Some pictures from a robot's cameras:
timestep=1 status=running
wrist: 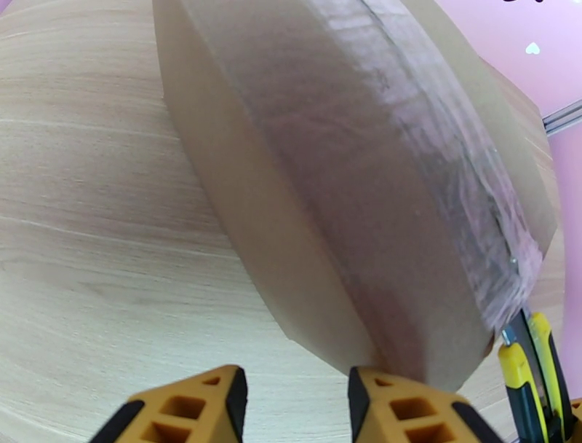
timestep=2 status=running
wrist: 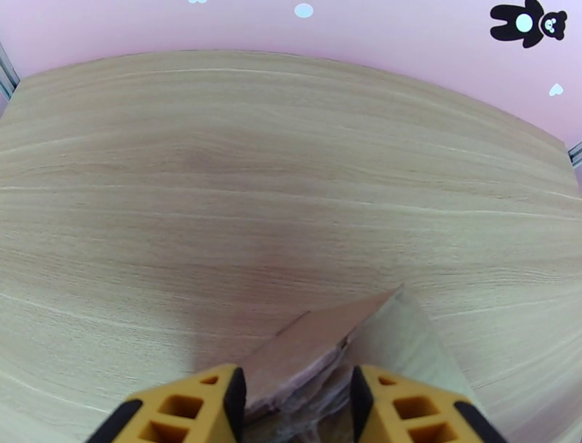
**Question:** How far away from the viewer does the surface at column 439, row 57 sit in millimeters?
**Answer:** 343 mm

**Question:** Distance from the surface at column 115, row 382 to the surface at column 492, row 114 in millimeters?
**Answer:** 624 mm

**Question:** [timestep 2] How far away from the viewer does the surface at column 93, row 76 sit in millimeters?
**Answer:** 300 mm

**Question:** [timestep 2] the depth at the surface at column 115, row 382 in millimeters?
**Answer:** 210 mm

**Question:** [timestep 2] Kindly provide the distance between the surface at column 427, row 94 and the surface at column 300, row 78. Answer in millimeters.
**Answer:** 187 mm

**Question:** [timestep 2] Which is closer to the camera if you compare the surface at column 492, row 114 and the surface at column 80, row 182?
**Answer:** the surface at column 80, row 182

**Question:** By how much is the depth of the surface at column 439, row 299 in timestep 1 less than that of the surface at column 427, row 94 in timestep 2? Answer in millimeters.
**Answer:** 297 mm

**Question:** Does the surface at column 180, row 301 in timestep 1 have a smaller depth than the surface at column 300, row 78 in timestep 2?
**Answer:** yes

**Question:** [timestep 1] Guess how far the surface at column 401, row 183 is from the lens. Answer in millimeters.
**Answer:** 79 mm

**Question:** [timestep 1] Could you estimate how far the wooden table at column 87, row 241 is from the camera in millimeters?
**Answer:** 192 mm

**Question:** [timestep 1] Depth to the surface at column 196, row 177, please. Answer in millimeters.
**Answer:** 229 mm

